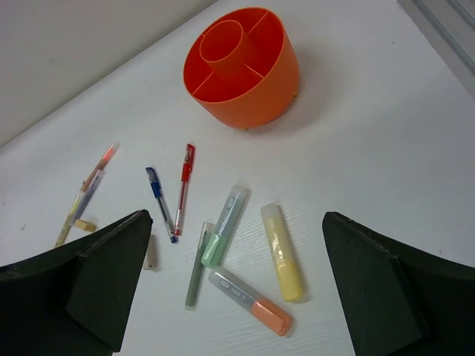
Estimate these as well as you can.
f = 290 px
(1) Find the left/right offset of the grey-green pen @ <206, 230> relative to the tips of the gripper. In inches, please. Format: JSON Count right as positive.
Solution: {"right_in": -1.6}
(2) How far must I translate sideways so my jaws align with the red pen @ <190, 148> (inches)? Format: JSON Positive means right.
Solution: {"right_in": -2.9}
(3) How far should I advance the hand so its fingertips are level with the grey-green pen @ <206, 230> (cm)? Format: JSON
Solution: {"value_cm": 13.4}
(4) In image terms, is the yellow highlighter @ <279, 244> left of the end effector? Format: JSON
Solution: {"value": false}
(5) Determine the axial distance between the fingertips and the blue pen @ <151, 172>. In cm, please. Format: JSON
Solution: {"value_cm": 25.0}
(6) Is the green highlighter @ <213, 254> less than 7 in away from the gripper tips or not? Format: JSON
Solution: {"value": false}
